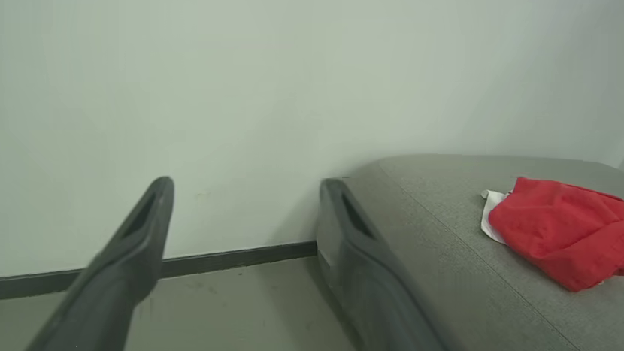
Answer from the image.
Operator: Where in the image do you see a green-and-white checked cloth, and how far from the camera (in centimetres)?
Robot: This image doesn't seem to have a green-and-white checked cloth in it.
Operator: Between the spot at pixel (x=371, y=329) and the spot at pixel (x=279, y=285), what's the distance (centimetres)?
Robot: ~76.8 centimeters
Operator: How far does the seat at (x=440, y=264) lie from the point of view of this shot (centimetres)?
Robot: ~58.2 centimeters
